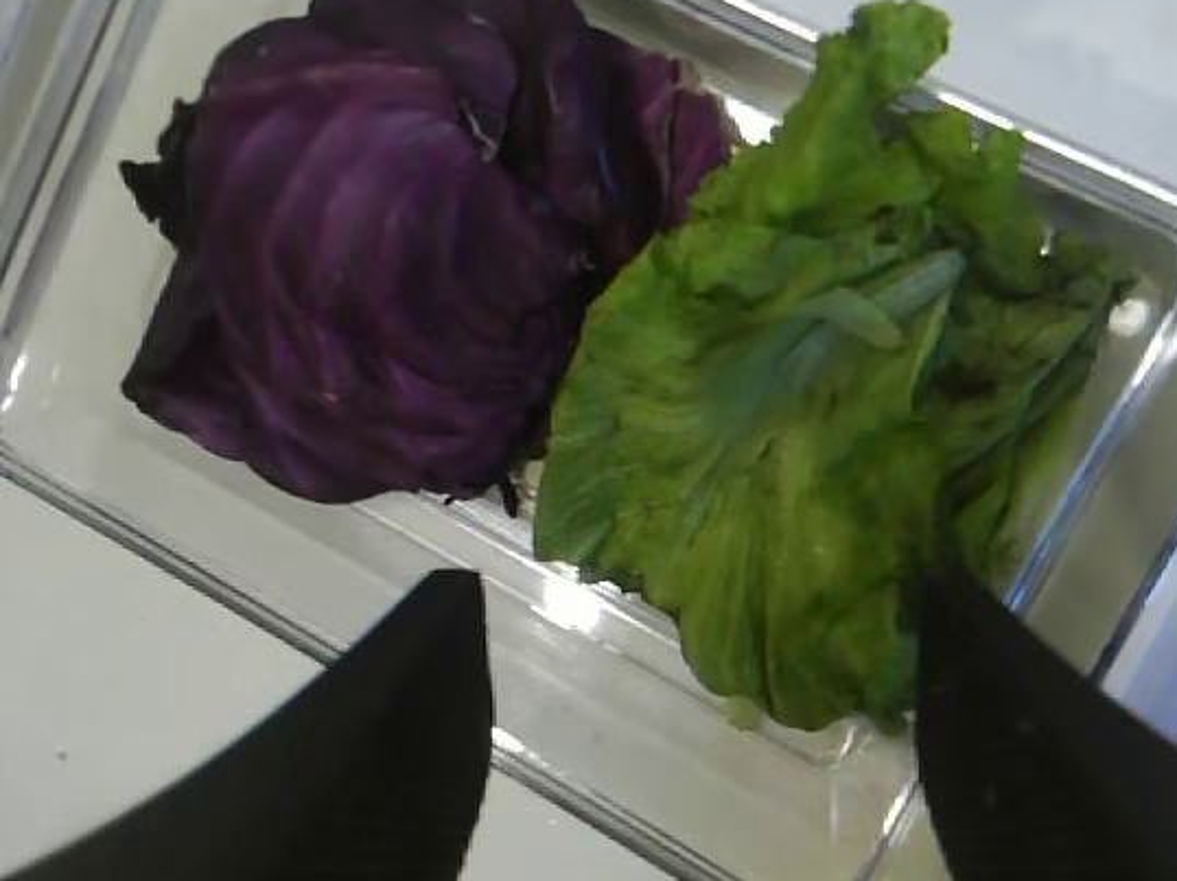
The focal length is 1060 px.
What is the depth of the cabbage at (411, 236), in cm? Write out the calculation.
Physical span ≈ 8.7 cm
Edges: (194, 103), (577, 337)
Apparent span = √((577 − 194)² + (337 − 103)²) = 449 px
Depth = focal length × physical span / apparent span = 1060 × 8.7 / 449 = 20.5 cm
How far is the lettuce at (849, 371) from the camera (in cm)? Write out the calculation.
Physical span ≈ 7.6 cm
Edges: (672, 230), (1021, 509)
Apparent span = √((1021 − 672)² + (509 − 230)²) = 447 px
Depth = focal length × physical span / apparent span = 1060 × 7.6 / 447 = 18.0 cm
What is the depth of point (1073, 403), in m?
0.185
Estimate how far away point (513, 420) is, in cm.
20.7
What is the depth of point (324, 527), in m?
0.246
